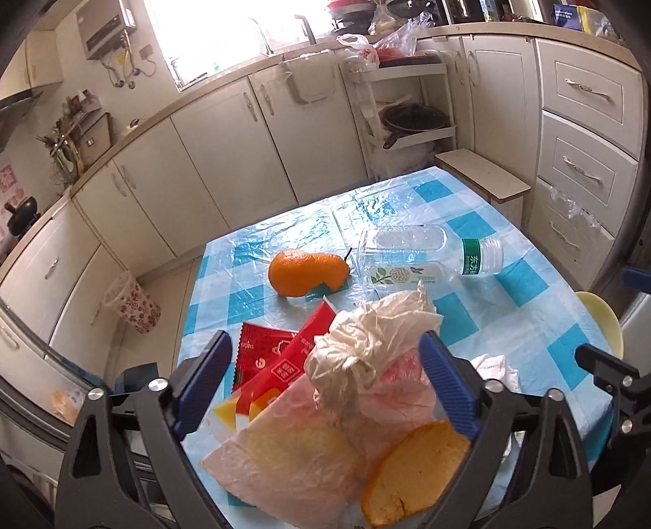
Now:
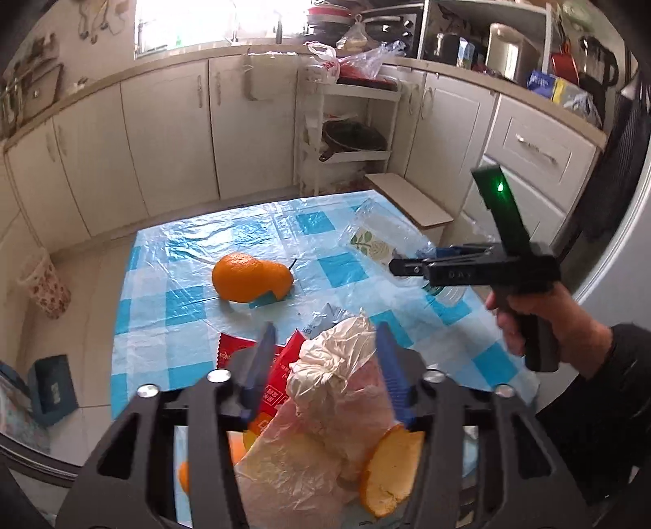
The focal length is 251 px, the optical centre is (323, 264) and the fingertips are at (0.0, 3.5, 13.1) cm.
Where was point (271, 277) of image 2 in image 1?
[324, 269]
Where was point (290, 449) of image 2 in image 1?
[301, 430]
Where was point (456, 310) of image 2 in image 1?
[531, 286]
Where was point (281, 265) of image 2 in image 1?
[335, 256]
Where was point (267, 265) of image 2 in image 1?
[318, 257]
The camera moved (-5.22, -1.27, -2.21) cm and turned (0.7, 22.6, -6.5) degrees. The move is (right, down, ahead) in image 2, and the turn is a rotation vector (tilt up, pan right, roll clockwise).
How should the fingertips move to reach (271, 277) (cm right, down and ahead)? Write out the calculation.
Same point in image 1: (324, 269)
Lens distortion: small
With the camera's turn undone = (324, 269) rotated by (-0.7, -22.6, 6.5) degrees = (219, 267)
Disparity in x = 219 - 271 = -52 px
Pixels from centre = 219 - 323 = -104 px
Depth = (focal length * move right - pixels from centre * move ahead) / disparity = (251 * (-5.22) - (-104) * (-2.21)) / (-52) = (-1310.22 - 229.84) / (-52) = -1540.06 / (-52) = 29.6 cm
Right of the camera = (x - centre x) * depth / focal length = (271 - 323) * 29.6 / 251 = -6.1 cm
Down from the camera = (y - centre y) * depth / focal length = (277 - 264) * 29.6 / 251 = 1.5 cm
From the fingertips = (right, down, depth) - fingertips = (-6.1, 1.5, 29.6) - (0.0, 3.5, 13.1) = (-6.1, -2.0, 16.5) cm
If I closed now, would that point be between the fingertips? no
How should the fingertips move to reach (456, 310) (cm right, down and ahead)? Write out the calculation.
Same point in image 1: (531, 286)
Lens distortion: too large to triangulate
Estimated depth: about 30.9 cm
Right of the camera: about 18.4 cm
Down from the camera: about 6.3 cm
From the fingertips = (right, down, depth) - fingertips = (18.4, 6.3, 30.9) - (0.0, 3.5, 13.1) = (18.4, 2.8, 17.8) cm
If I closed now, would that point be between the fingertips? no
